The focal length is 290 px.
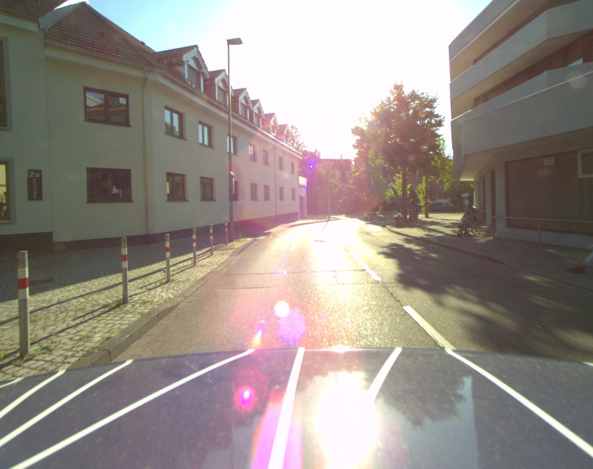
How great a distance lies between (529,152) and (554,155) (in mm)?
842

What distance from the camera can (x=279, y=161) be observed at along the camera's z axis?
27090mm

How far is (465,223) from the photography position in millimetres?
12139

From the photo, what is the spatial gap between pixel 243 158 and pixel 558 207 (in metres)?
16.0

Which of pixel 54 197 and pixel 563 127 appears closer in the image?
pixel 563 127

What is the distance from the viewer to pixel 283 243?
1258 centimetres

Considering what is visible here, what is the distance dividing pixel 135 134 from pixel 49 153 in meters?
2.64

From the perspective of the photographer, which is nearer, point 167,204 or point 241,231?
point 167,204

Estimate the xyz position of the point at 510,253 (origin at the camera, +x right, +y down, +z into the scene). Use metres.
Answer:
(6.77, 0.57, 9.01)

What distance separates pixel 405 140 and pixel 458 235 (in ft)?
26.2

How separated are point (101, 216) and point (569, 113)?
48.1 ft

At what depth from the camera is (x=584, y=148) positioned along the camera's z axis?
7.91m

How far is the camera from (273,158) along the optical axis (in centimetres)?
2418

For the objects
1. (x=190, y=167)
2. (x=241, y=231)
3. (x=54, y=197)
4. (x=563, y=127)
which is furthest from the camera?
(x=241, y=231)

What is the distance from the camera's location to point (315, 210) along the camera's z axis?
3756 cm

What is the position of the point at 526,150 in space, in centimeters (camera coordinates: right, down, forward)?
(793, -287, 945)

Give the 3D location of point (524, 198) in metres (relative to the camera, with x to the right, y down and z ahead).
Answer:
(8.21, -1.30, 10.06)

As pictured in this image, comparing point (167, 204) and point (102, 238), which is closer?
point (102, 238)

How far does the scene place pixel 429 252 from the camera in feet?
33.0

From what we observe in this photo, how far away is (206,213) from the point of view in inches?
590

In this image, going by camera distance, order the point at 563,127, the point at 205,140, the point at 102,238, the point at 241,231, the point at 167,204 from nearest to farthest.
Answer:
1. the point at 563,127
2. the point at 102,238
3. the point at 167,204
4. the point at 205,140
5. the point at 241,231

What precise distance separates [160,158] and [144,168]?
894mm

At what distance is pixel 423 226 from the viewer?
19295 millimetres
